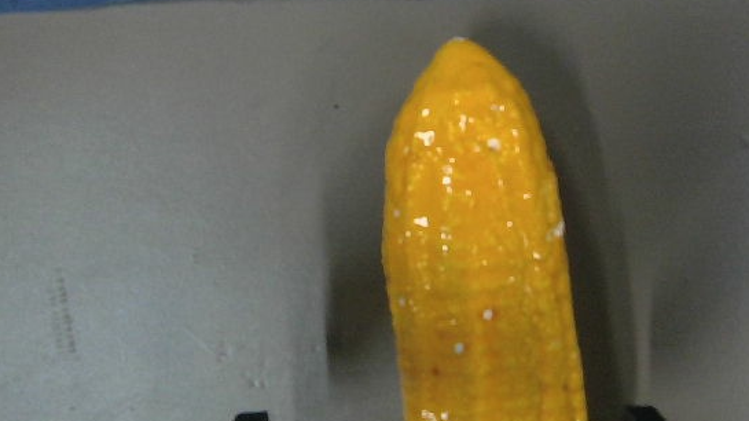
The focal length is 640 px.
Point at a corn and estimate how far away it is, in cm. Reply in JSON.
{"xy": [476, 264], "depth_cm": 12.7}
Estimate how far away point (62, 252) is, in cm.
16.2
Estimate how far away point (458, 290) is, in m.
0.127
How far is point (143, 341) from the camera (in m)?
0.166
